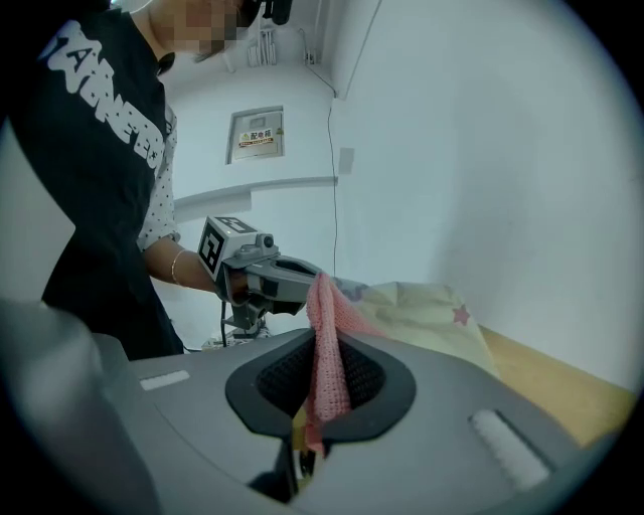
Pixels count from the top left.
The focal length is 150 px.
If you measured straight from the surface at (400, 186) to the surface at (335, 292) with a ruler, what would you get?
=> Approximately 59.6 centimetres.
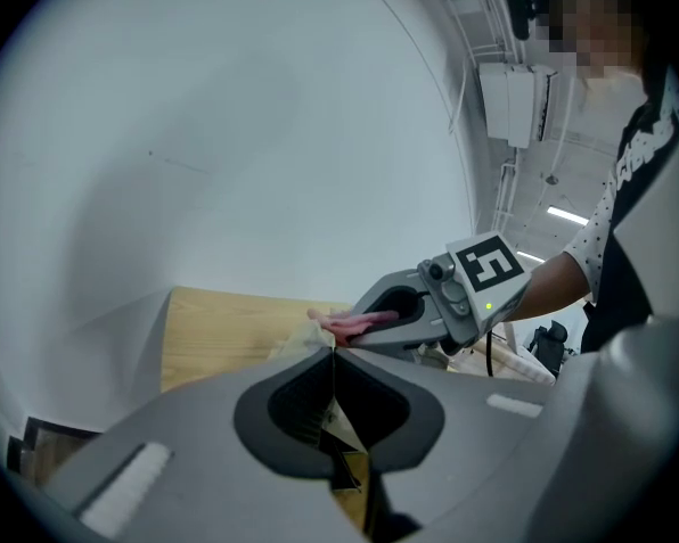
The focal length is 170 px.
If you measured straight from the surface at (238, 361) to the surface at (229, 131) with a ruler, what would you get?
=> Approximately 43.0 centimetres.
